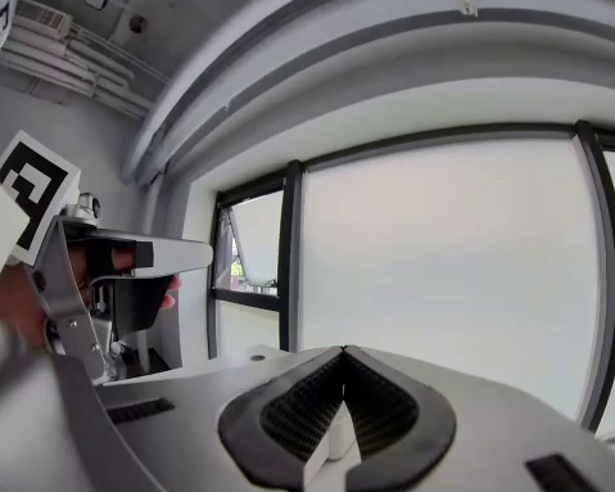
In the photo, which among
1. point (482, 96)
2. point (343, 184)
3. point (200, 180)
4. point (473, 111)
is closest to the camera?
point (482, 96)

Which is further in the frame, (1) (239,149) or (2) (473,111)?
(1) (239,149)

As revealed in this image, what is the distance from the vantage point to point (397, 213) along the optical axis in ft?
2.831

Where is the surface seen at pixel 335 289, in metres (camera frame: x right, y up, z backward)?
(0.146, -0.232, -1.002)

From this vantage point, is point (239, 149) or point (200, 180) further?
point (200, 180)

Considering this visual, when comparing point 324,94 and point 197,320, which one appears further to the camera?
point 197,320

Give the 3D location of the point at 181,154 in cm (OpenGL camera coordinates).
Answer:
(-112.5, 79.0, -153.1)

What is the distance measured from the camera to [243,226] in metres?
1.686

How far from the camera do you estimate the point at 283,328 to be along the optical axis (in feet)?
3.505

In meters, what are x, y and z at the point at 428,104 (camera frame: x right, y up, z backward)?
(0.475, 0.606, -0.609)

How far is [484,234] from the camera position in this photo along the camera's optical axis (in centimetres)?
61.4

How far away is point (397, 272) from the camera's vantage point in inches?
32.50

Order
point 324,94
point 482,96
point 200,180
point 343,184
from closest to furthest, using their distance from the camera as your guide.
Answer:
point 482,96
point 324,94
point 343,184
point 200,180

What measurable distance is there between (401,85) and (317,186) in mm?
709

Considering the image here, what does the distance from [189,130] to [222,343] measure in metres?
1.674

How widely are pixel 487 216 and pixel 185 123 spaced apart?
1.763 m

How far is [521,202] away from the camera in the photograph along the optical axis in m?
0.520

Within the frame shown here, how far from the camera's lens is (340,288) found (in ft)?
3.237

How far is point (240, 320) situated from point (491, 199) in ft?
5.747

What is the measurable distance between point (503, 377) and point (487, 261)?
1.740 feet

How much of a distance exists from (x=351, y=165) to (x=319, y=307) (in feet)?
2.741

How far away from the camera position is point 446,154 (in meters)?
0.749

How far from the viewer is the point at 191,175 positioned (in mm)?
1591
